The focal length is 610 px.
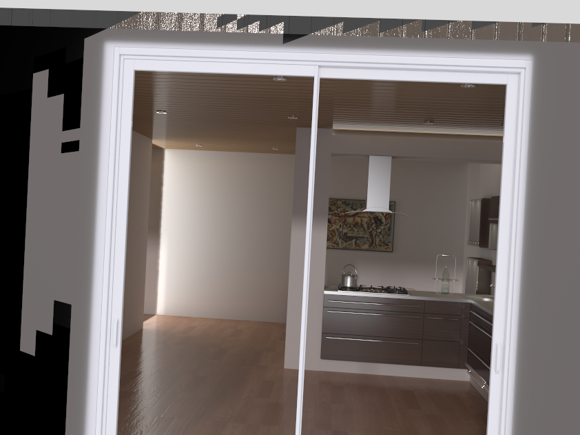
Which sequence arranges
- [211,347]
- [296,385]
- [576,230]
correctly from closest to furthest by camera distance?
[576,230], [296,385], [211,347]

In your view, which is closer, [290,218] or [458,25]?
[458,25]

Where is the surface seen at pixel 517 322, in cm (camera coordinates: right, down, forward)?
(123, 56, 330)

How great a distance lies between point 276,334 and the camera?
28.9 feet

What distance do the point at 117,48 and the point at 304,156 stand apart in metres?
3.58

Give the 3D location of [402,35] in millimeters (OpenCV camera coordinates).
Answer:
(613, -990, 3344)

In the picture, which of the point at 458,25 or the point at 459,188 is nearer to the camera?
the point at 458,25

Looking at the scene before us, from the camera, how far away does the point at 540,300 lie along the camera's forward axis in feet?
10.8

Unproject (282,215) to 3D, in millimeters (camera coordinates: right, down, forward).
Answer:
(-117, -33, 9788)

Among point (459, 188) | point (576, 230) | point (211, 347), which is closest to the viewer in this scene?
point (576, 230)

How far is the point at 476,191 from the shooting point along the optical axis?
901 centimetres

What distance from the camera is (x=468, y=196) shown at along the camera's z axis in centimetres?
952

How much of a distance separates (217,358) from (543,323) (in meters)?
4.57

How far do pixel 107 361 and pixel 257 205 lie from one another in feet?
21.2

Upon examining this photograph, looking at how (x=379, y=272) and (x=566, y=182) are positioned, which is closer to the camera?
(x=566, y=182)

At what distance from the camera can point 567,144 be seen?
3.29 meters

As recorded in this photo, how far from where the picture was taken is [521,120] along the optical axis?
3325 mm

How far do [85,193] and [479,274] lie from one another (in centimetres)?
532

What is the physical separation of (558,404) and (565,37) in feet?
6.44

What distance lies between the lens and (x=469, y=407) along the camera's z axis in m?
5.75

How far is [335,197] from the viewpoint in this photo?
9734 mm

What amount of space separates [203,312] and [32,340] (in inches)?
254

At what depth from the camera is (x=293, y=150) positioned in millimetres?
9218
